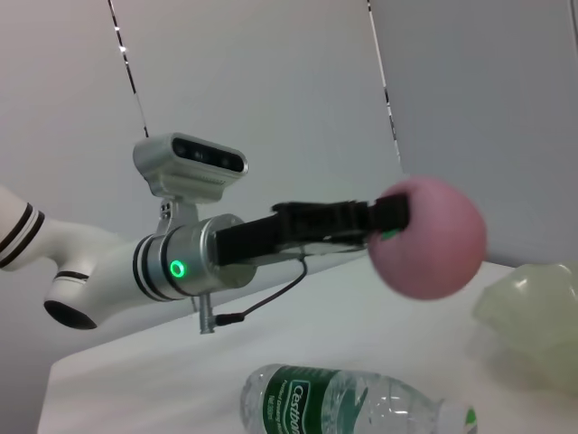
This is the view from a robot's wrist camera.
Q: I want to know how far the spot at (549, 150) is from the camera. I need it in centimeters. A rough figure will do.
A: around 64 centimeters
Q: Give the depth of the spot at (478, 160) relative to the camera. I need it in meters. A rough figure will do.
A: around 0.76 meters
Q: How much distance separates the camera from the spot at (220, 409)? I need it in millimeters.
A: around 521 millimeters
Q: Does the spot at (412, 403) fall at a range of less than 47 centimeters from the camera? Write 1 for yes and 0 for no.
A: 1
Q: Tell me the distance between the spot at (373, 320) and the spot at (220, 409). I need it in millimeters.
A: around 219 millimeters
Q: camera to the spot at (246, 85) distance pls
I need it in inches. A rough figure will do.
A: around 34 inches
